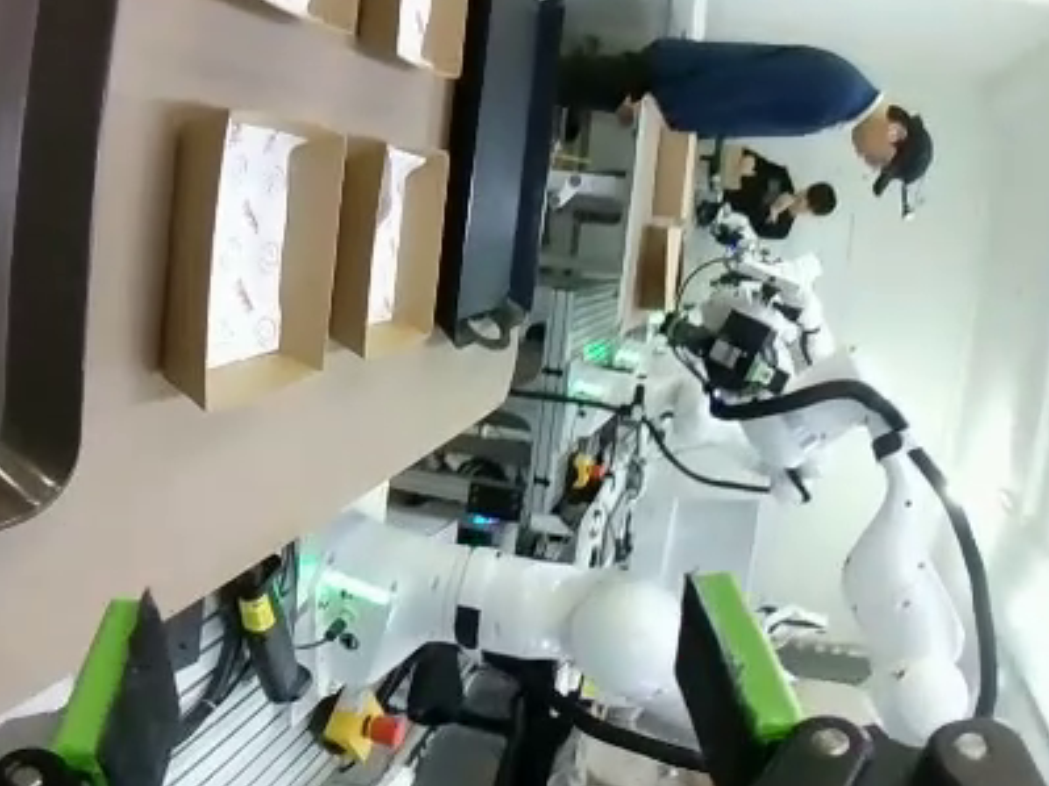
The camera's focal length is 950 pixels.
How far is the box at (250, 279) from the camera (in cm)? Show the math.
True span ≈ 15.6 cm
Edges: (240, 403), (264, 115)
Span in the image = sqrt((264 - 240)^2 + (403 - 115)^2) = 289 px
Depth = focal length * true span / span in the image = 950 * 15.6 / 289 = 51.3 cm
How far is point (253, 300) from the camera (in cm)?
53.7
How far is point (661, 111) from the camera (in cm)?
250.0
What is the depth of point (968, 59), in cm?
403.5
